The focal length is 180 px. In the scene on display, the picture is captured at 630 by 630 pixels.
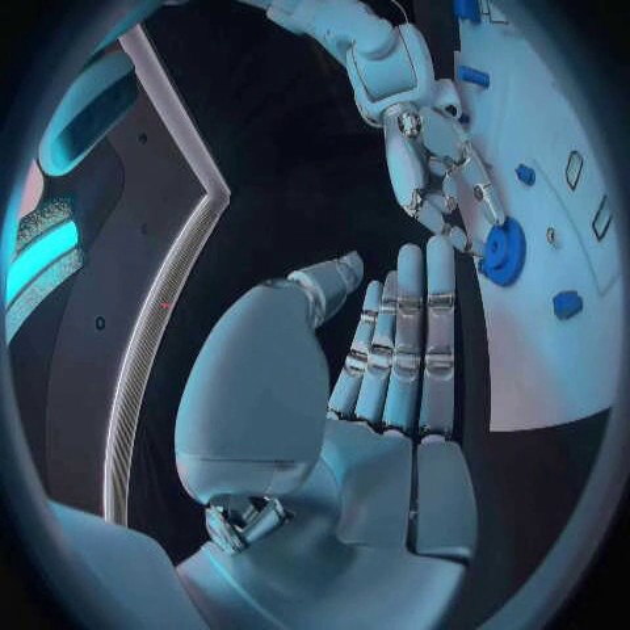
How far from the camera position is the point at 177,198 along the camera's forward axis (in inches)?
50.33

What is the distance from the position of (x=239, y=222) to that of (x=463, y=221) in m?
1.532

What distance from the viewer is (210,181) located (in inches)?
62.68

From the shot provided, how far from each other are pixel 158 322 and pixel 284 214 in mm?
1177

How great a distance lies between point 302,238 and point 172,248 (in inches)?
48.15

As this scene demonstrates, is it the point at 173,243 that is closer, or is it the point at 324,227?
the point at 324,227

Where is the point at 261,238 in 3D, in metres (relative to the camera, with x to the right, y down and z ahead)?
(-0.368, -0.416, 1.119)

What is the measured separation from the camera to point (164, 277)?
113.7 cm

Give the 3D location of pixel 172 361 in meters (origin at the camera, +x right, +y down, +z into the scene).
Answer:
(-1.052, 0.269, 1.030)

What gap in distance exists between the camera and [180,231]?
4.331 ft

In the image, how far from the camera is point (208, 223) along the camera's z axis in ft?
5.138

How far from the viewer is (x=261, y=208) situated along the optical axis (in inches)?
50.38

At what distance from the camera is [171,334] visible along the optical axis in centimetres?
114.7

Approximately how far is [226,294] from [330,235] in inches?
27.93

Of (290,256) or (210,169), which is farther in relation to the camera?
(210,169)

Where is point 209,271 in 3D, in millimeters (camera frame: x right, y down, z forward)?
(-855, -285, 1250)

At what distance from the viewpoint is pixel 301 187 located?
1150 mm

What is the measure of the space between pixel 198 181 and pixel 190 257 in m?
0.779

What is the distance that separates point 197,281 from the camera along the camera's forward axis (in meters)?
1.264

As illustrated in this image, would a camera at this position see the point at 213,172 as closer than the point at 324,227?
No

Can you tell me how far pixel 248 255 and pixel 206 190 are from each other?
48.18 inches
